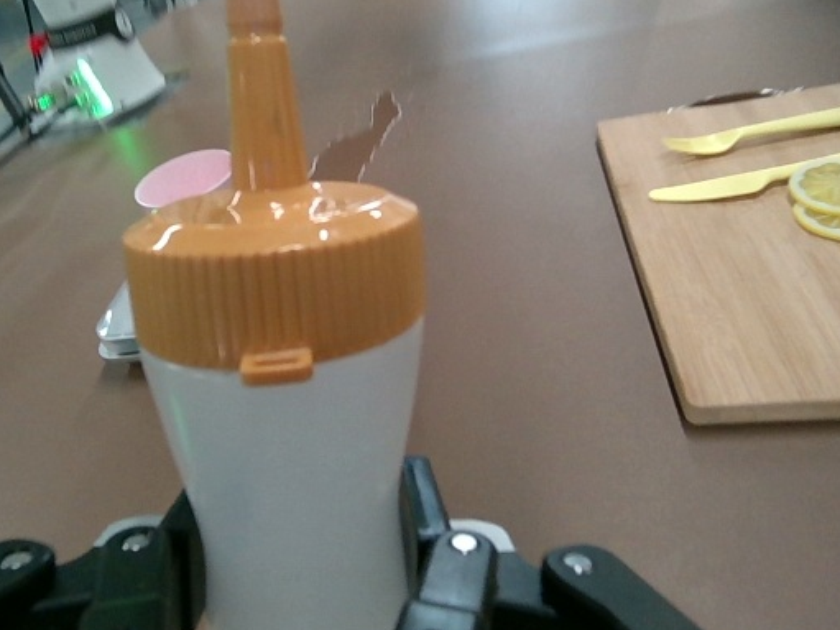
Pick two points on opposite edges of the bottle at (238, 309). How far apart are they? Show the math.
Physical size ≈ 4.6 cm
Edge pixels: (132, 309), (424, 309)
Apparent size = 424 − 132 = 292 px
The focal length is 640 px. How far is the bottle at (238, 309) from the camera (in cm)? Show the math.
Depth = focal length × physical size / apparent size = 640 × 4.6 / 292 = 10.1 cm
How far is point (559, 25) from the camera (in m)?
0.839
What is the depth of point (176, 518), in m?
0.126
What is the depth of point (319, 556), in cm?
10.4
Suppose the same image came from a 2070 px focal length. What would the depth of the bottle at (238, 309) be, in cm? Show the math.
Depth = focal length × physical size / apparent size = 2070 × 4.6 / 292 = 32.6 cm
